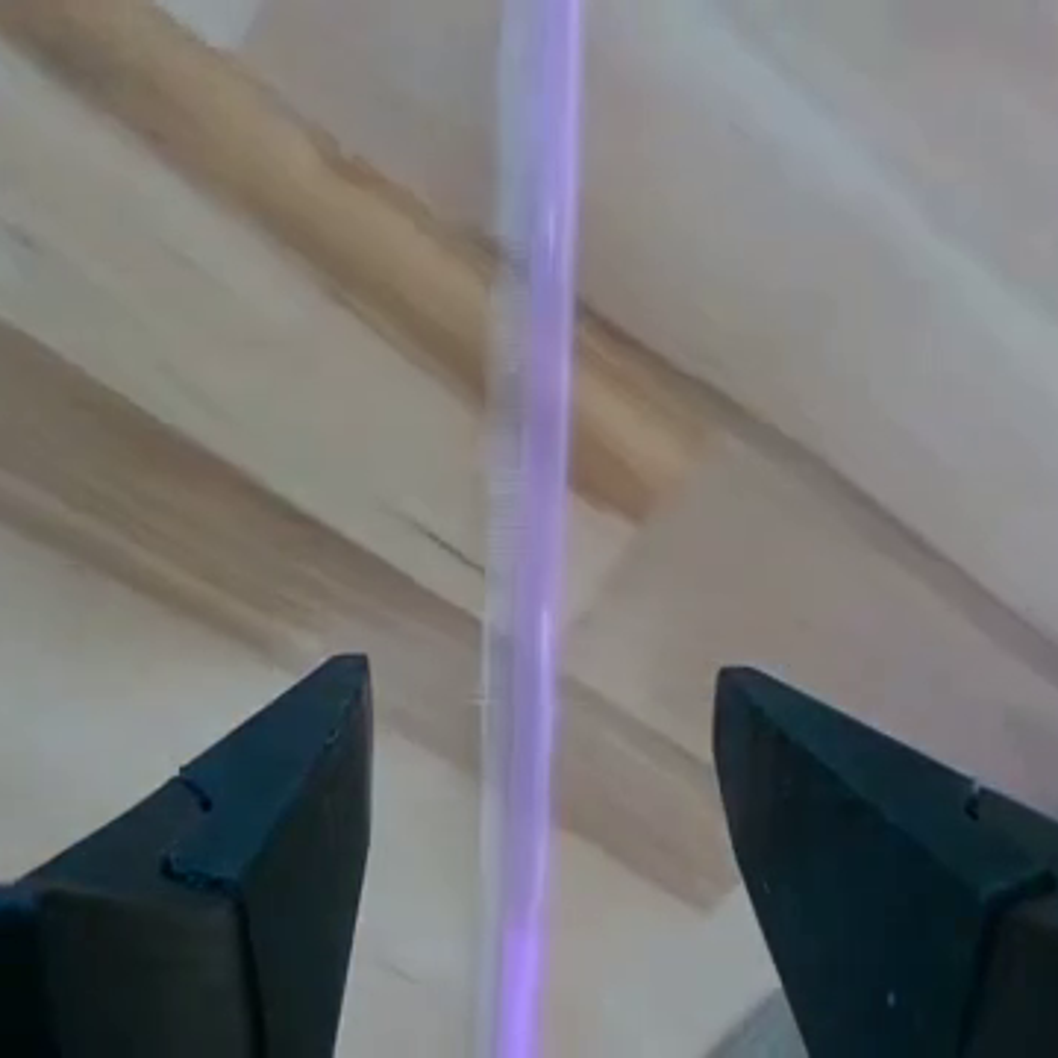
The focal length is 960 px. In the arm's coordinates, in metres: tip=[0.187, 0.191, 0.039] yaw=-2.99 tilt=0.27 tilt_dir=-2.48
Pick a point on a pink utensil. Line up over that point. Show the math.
Pink utensil: pixel (533, 556)
Where the gripper would land: (488, 621)
Gap right in the picture ≈ 0.006 m
Gap up in the picture ≈ 0.009 m
Picture right, in the arm's axes = (cos(yaw), sin(yaw)) = (cos(-2.99), sin(-2.99)) = (-0.989, -0.151)
Picture up, in the arm's axes = (-sin(yaw), cos(yaw)) = (0.151, -0.989)
Move = gap right × picture right + gap up × picture up = 0.006 × (-0.989, -0.151) + 0.009 × (0.151, -0.989) = (-0.005, -0.010) m
New position = tip + move = (0.187, 0.191) + (-0.005, -0.010) = (0.182, 0.181) m
Distance to move = √((-0.005)² + (-0.010)²) = 0.011 m
Lined up to begin with (within 0.02 m)? 0.011 < 0.02, so yes
